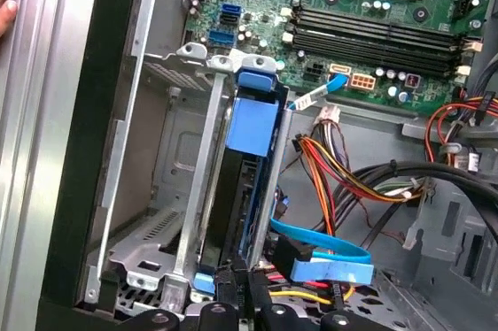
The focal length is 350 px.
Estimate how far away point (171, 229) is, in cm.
26.7
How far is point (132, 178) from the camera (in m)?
0.27
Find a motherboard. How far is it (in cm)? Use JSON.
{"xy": [383, 11], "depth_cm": 29.5}
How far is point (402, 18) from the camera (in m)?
0.29
